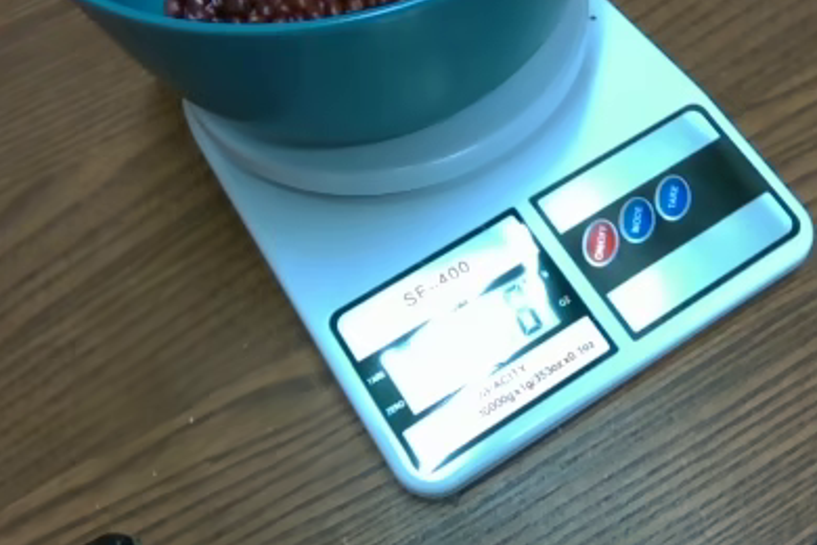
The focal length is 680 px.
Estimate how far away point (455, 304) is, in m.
0.205
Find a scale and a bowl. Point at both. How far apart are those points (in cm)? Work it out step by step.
Scale: at (508, 250), depth ≈ 21.1 cm
Bowl: at (355, 78), depth ≈ 15.9 cm
Offset across the image ≈ 5.1 cm
Depth offset = 21.1 − 15.9 = 5.2 cm
Total distance = √(offset across the image² + depth offset²) = √(5.1² + 5.2²) = 7.3 cm
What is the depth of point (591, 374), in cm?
19.9
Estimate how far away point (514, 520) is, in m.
0.199
